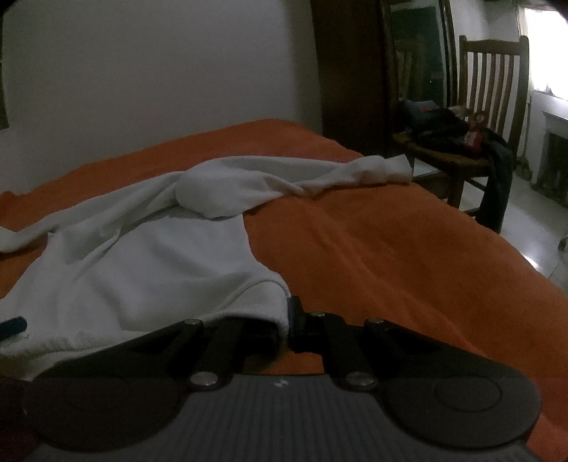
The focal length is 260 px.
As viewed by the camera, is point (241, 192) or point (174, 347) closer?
point (174, 347)

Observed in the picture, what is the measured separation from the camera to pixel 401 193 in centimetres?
37.1

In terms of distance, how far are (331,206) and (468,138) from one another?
60.7cm

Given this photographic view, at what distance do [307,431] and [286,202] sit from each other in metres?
0.38

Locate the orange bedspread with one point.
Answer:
(408, 256)

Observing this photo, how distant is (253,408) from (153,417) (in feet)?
0.07

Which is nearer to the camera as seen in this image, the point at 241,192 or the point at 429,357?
the point at 429,357

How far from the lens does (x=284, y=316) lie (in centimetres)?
10.6

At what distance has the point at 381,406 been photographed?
44 millimetres

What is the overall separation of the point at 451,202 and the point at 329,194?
1.710ft

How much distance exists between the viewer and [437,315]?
20.2 centimetres

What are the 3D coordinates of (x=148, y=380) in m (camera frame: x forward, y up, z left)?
(0.050, -0.033, 0.032)

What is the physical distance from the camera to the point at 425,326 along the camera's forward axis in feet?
0.64

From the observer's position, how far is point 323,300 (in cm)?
24.5

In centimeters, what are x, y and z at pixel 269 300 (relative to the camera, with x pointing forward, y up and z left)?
(11.6, -2.7, 0.6)

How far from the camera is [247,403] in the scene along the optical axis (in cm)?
4.7

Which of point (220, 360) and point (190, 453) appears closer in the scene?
point (190, 453)

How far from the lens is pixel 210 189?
1.183ft
